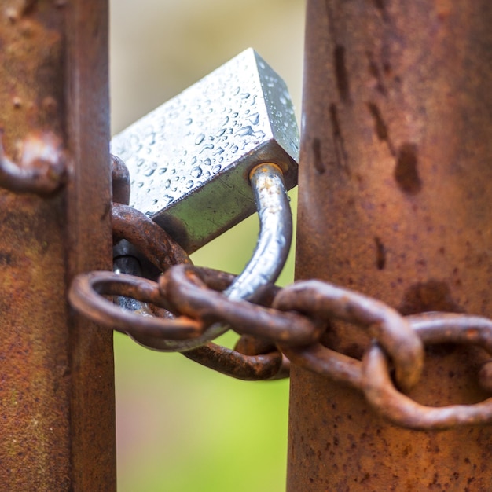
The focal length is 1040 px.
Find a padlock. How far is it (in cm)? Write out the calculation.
Position in the image: (218, 171)
Edges: (182, 350), (241, 53)
Size in the image = sqrt((241 - 182)**2 + (350 - 53)**2) = 303 px
Physical size ~ 7.2 cm
Depth = focal length * physical size / size in the image = 1040 * 7.2 / 303 = 24.7 cm
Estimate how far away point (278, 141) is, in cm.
23.6
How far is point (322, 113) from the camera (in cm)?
20.6
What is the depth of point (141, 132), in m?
0.282
